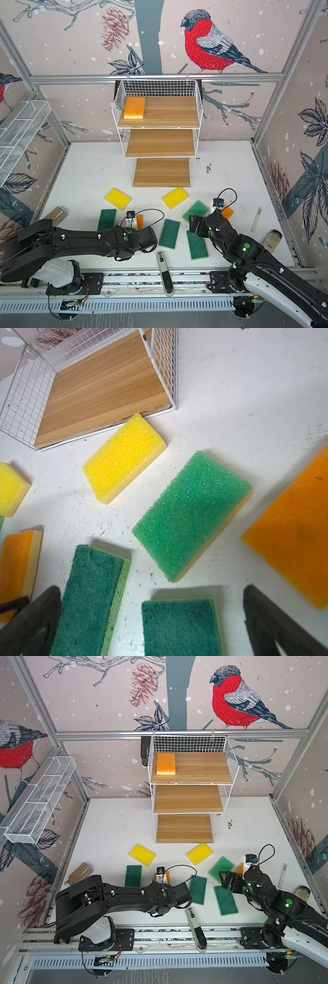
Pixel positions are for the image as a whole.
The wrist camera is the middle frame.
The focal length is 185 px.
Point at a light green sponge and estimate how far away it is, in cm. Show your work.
Pixel: (191, 515)
Edge pixels: (153, 559), (228, 468)
Apparent span = √((228 − 153)² + (559 − 468)²) = 118 px
Real span ≈ 11.4 cm
Depth = focal length × real span / apparent span = 185 × 11.4 / 118 = 17.9 cm
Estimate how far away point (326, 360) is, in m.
0.197
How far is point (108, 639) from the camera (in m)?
0.197
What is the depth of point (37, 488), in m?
0.347
